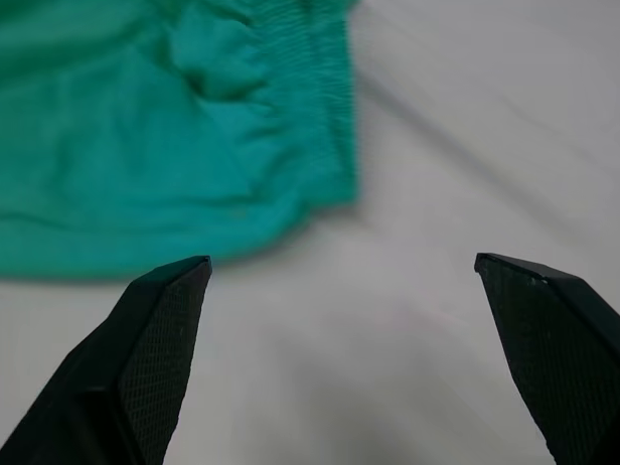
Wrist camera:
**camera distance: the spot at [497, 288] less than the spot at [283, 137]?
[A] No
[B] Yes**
B

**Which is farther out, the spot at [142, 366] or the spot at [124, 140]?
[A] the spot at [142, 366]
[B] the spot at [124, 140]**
B

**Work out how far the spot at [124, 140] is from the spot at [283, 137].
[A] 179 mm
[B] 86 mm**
B

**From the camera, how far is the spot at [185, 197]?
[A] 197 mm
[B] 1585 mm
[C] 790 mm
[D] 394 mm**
A

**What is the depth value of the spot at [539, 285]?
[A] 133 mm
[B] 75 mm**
B

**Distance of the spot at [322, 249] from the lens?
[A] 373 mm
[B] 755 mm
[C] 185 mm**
C

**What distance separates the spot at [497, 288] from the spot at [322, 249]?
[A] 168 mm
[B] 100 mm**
B

